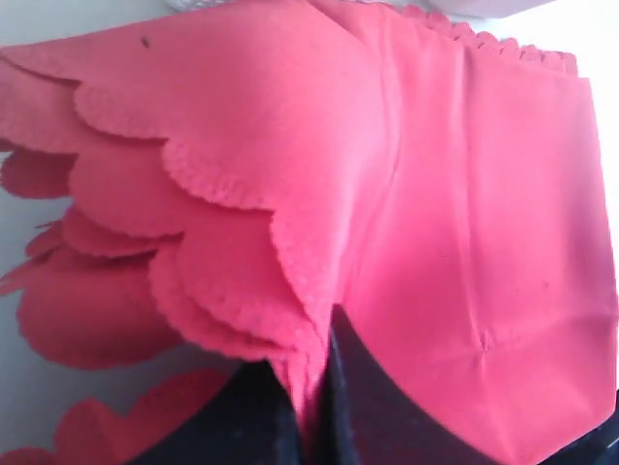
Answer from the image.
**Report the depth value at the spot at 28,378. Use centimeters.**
22.6 centimeters

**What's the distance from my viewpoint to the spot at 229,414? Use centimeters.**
7.0 centimeters

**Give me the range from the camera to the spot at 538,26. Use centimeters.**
52.3 centimeters

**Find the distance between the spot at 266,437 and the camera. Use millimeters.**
64 millimeters

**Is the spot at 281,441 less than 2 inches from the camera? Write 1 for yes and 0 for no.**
0

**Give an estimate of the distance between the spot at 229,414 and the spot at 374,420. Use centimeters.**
2.1 centimeters

